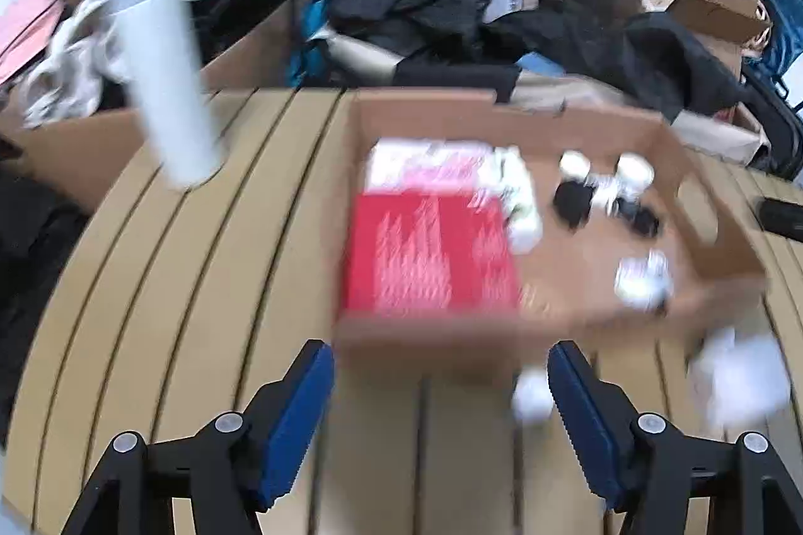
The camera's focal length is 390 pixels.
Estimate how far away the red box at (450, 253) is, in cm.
24.8
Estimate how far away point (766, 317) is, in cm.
28.4
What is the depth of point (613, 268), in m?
0.296
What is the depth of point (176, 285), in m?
0.250
